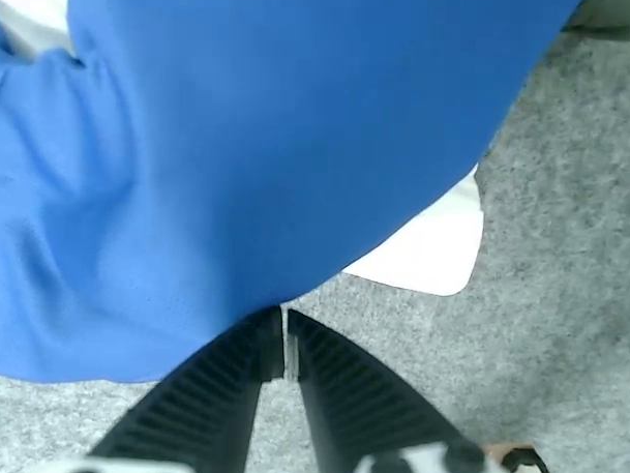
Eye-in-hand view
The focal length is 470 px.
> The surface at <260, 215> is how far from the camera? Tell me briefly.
Somewhere near 4.1 inches.
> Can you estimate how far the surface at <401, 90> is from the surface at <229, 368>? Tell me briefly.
Just about 2.9 inches.
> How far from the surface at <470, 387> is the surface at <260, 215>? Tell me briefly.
Approximately 6.6 inches.
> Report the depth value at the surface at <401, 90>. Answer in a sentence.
The camera is 4.2 inches from the surface at <401, 90>.
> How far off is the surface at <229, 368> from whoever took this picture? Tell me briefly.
Approximately 4.0 inches.
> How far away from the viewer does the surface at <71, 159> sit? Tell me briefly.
4.6 inches, roughly.
